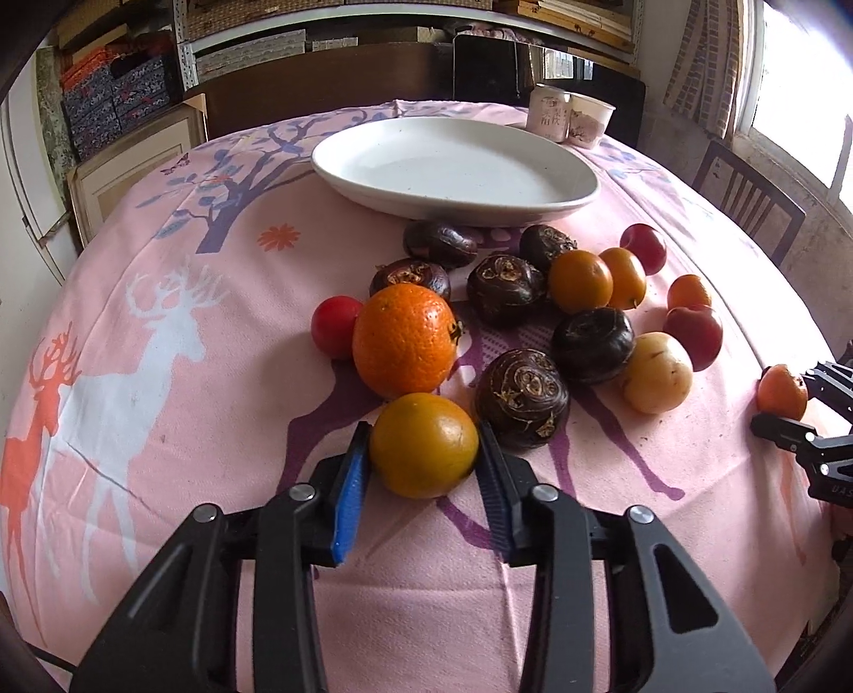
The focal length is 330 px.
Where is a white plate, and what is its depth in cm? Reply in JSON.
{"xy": [442, 169], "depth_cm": 27.9}
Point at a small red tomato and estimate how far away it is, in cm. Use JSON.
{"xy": [333, 321], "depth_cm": 13.8}
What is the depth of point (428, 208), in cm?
18.0
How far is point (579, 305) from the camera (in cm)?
15.4
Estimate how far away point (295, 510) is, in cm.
6.8
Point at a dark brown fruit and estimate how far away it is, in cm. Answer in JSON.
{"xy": [407, 270], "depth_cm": 16.3}
